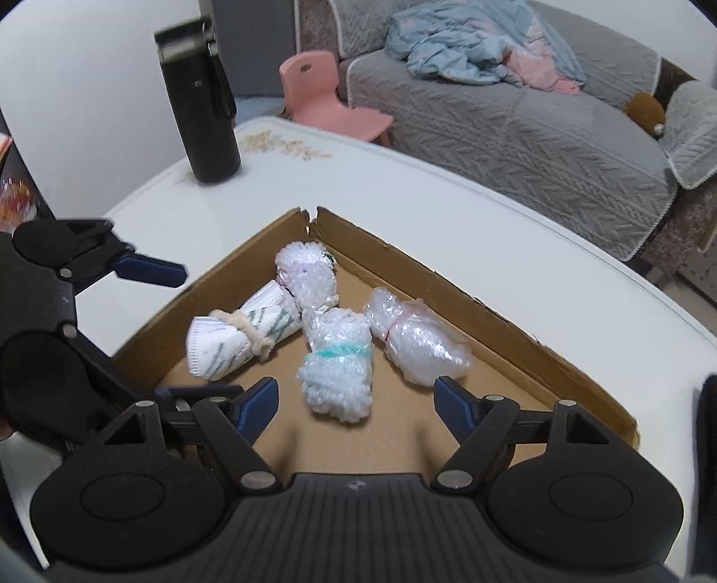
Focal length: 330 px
1. how far away is the grey quilted sofa at (x=516, y=130) from the camera in this shot
Measure in centimetres.
The grey quilted sofa at (x=516, y=130) sits about 80.7 centimetres away.
2. how much further is the glossy white counter at (x=493, y=215) than the shallow brown cardboard tray at (x=448, y=287) from the cam
Measure in centimetres.
The gap is 11.2 centimetres.
3. Can you see whether the strap at (x=222, y=91) or the spot at pixel (x=131, y=350) is farther from the camera?
The strap at (x=222, y=91).
4. What's the depth to the spot at pixel (x=124, y=122) (centimetres)?
I'd say 83.4 centimetres.
5. Which is closer to where the photo was taken from, the spot at pixel (x=557, y=84) or the spot at pixel (x=158, y=476)?
The spot at pixel (x=158, y=476) is closer.
6. Determine whether the spot at pixel (x=202, y=341) is positioned farther from the camera than the spot at pixel (x=579, y=167).
no
